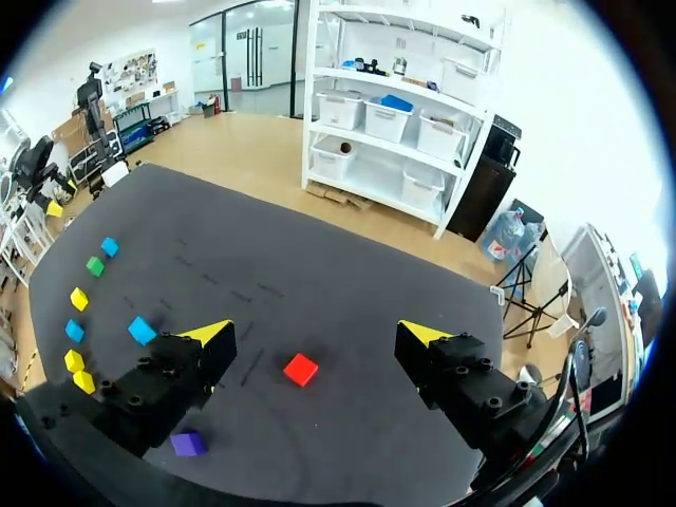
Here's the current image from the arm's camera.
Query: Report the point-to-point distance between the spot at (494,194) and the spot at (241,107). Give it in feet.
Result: 12.6
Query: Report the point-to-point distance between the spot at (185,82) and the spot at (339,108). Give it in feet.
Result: 12.1
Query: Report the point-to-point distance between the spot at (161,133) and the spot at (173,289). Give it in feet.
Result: 13.5
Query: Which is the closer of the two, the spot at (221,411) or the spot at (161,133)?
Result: spot at (221,411)
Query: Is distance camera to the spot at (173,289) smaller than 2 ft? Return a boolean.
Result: True
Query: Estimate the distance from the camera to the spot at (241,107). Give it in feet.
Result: 10.3
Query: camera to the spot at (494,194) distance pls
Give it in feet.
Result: 3.9
